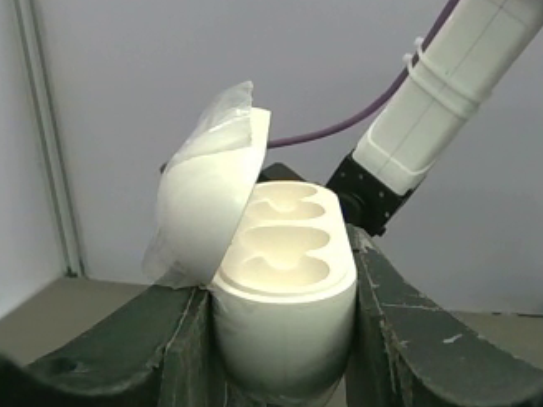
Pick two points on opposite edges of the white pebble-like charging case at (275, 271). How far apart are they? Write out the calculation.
Physical size ≈ 4.2 cm
Edges: (217, 152), (332, 385)
Size in pixels = sqrt((332 - 217)^2 + (385 - 152)^2) = 260 px
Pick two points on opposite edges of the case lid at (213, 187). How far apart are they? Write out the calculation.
Physical size ≈ 1.4 cm
Edges: (166, 169), (248, 201)
Size in pixels = sqrt((248 - 166)^2 + (201 - 169)^2) = 88 px
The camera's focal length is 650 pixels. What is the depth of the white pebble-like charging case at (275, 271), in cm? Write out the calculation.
Distance from the camera = focal length * physical size / size in pixels = 650 * 4.2 / 260 = 10.5 cm
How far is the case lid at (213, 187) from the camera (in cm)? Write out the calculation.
Distance from the camera = focal length * physical size / size in pixels = 650 * 1.4 / 88 = 10.3 cm
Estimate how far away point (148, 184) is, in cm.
96.1
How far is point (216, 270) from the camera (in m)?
0.103
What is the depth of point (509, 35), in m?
0.431
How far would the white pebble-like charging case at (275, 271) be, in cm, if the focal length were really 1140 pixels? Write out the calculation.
Distance from the camera = focal length * physical size / size in pixels = 1140 * 4.2 / 260 = 18.4 cm
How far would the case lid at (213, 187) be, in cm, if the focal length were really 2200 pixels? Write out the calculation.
Distance from the camera = focal length * physical size / size in pixels = 2200 * 1.4 / 88 = 35.0 cm
